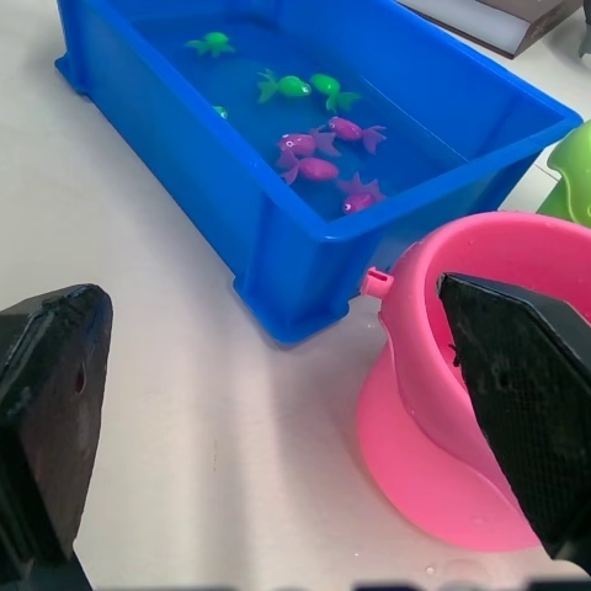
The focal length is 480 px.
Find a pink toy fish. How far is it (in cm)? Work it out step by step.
Position in the image: (350, 132)
Edges: (331, 118), (380, 141)
Apparent size = √((380 − 331)² + (141 − 118)²) = 54 px
True size ≈ 3.7 cm
Distance = focal length × true size ÷ apparent size = 480 × 3.7 ÷ 54 = 32.9 cm
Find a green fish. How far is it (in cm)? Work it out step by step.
Position in the image: (321, 83)
Edges: (310, 81), (350, 106)
Apparent size = √((350 − 310)² + (106 − 81)²) = 47 px
True size ≈ 3.6 cm
Distance = focal length × true size ÷ apparent size = 480 × 3.6 ÷ 47 = 36.8 cm
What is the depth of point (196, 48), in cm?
37.6
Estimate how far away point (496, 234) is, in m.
0.177
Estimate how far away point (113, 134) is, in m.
0.325
